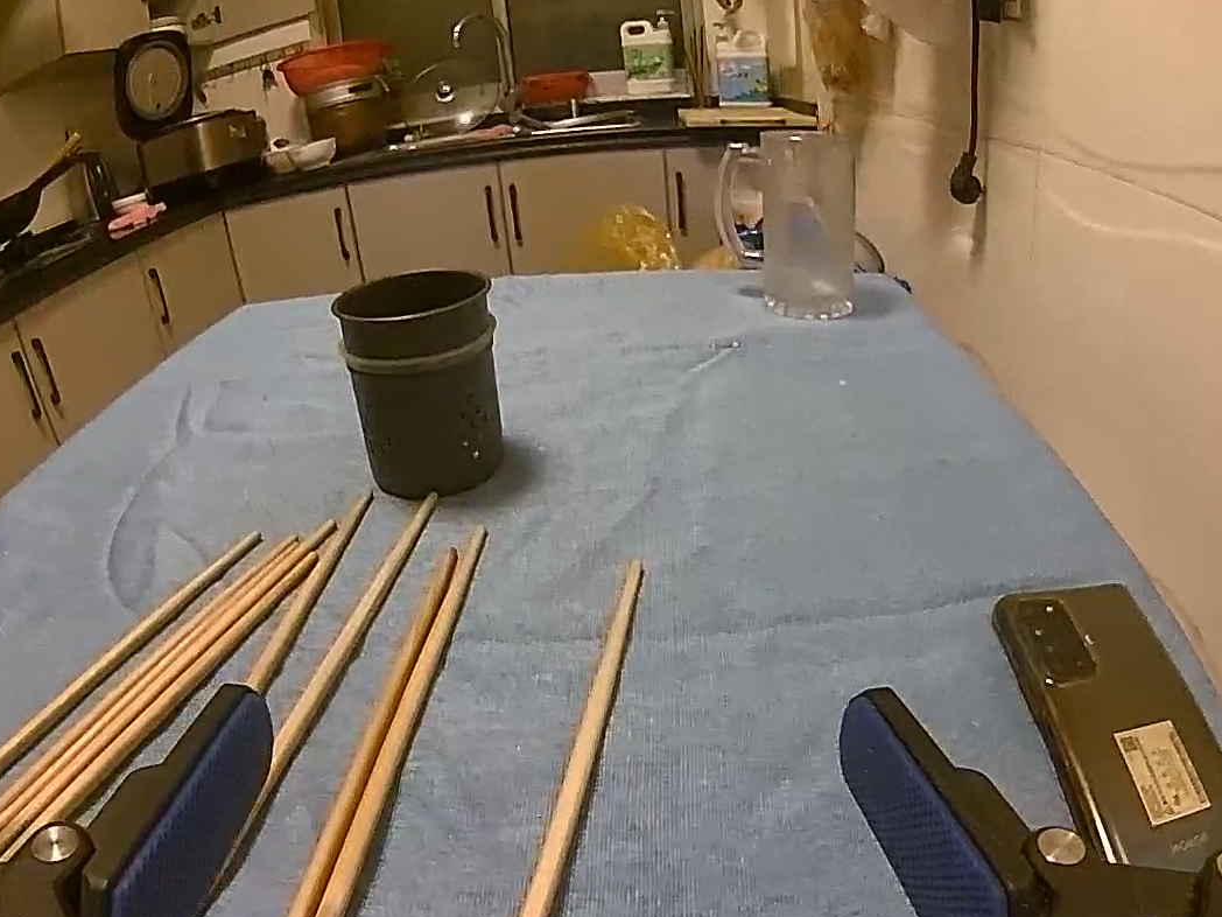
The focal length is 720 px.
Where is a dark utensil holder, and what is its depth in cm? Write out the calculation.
Position in the image: (421, 383)
Edges: (354, 396), (496, 374)
Apparent size = sqrt((496 - 354)^2 + (396 - 374)^2) = 144 px
Physical size ≈ 7.1 cm
Depth = focal length * physical size / apparent size = 720 * 7.1 / 144 = 35.5 cm
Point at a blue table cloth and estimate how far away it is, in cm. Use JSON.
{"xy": [743, 498], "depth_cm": 34.3}
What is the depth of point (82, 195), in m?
1.550
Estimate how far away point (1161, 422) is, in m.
0.373
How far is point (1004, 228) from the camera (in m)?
0.596
